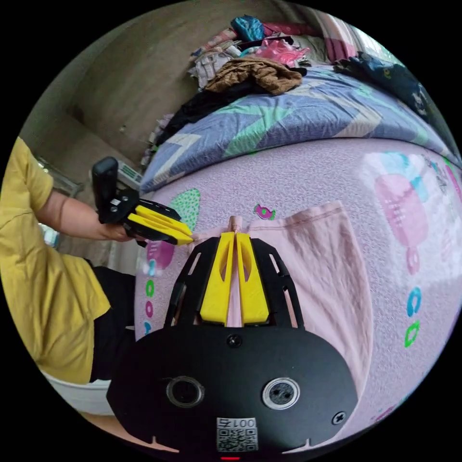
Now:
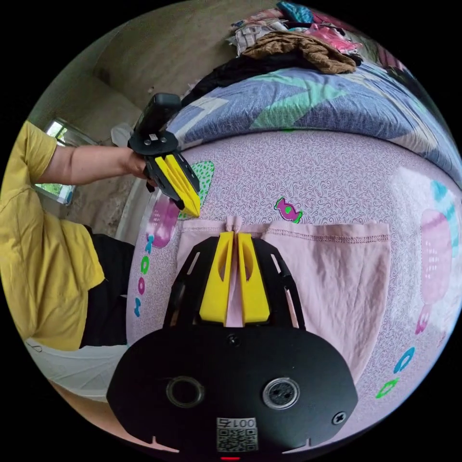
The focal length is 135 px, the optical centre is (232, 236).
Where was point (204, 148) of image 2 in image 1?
[187, 179]
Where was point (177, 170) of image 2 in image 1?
moved
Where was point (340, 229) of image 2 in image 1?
[301, 214]
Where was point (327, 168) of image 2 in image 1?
[286, 174]
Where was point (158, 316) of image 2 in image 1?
hidden
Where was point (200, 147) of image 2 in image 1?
[183, 178]
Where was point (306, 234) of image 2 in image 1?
[278, 226]
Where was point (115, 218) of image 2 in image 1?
[103, 260]
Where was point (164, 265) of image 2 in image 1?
[170, 282]
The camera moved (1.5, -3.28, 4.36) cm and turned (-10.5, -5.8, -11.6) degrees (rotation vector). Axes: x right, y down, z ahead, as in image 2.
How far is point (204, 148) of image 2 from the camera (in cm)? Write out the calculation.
Match in image 1: (187, 179)
Lens distortion: too large to triangulate
Estimated depth ≈ 27.5 cm
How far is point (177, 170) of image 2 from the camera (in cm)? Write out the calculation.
Match in image 1: it moved, so can't triangulate
Estimated depth ≈ 17.2 cm
